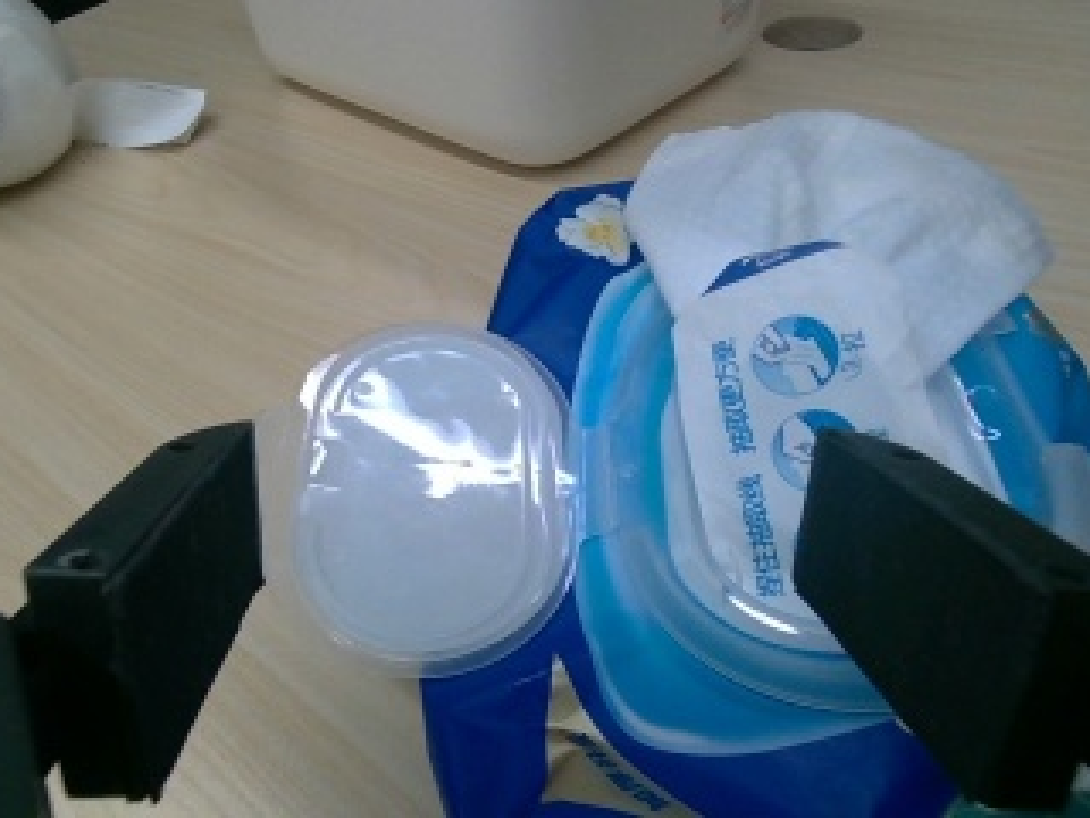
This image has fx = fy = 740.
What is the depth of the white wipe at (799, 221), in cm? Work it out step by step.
True size ≈ 8.9 cm
Endpoints: (638, 175), (1028, 288)
Size in pixels = √((1028 − 638)² + (288 − 175)²) = 406 px
Distance = focal length × true size / size in pixels = 740 × 8.9 / 406 = 16.2 cm
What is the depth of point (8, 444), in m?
0.250
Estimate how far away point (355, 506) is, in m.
0.156
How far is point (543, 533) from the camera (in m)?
0.152
